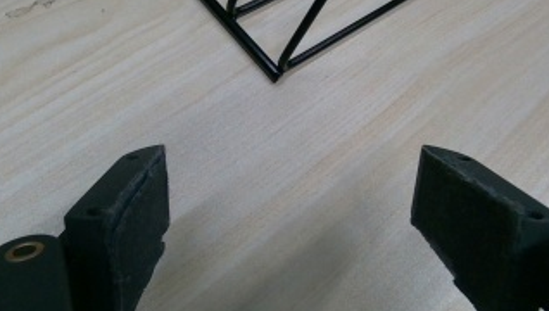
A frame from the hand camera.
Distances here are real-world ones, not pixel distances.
point-to-point distance the spot at pixel column 26, row 63–the spot at pixel column 140, row 263 = 10.6 centimeters
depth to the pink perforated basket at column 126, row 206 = Not found
the spot at pixel column 361, row 132 depth value = 14.5 centimeters
pixel of the rack = column 278, row 69
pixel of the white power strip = Not in this picture
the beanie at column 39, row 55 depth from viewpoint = Not visible
